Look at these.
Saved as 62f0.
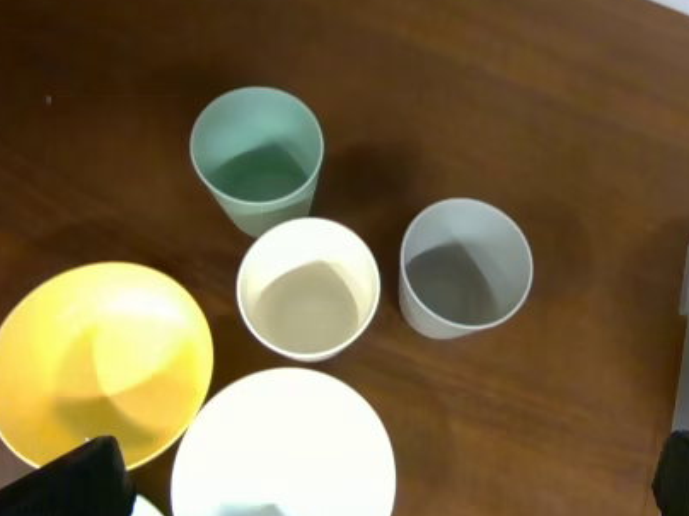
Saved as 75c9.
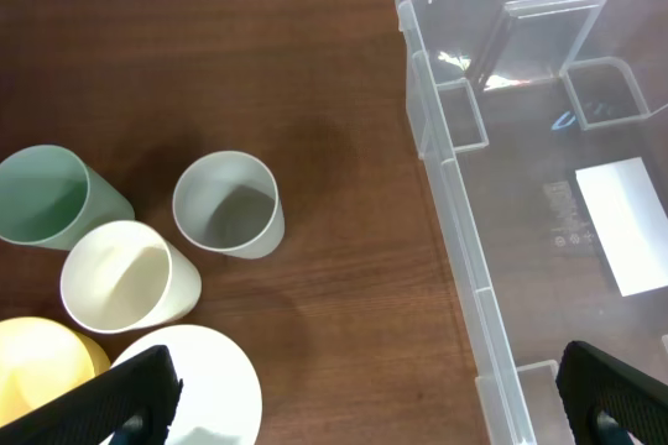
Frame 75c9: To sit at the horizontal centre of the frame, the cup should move right.
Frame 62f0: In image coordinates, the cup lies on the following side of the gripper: right.
